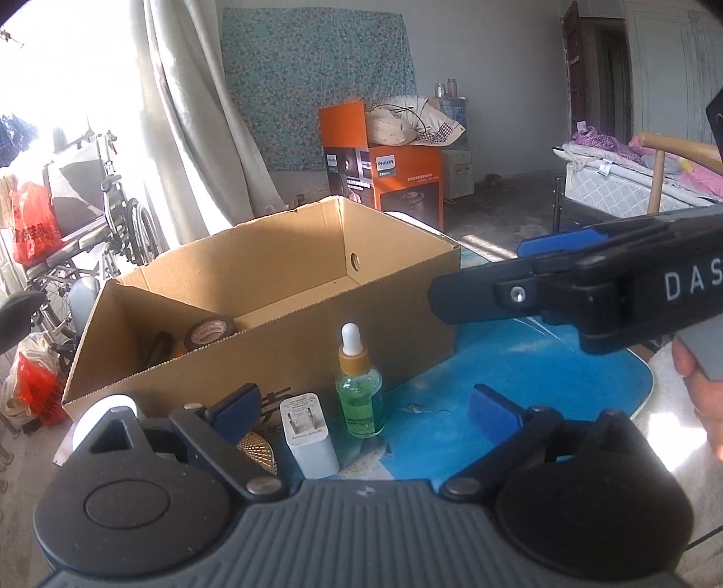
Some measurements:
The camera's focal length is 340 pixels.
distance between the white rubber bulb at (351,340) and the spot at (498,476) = 15 cm
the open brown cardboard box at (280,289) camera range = 43 cm
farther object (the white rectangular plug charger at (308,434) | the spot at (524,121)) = the spot at (524,121)
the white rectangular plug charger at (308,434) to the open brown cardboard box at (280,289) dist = 26 cm
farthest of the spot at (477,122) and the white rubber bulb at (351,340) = the spot at (477,122)
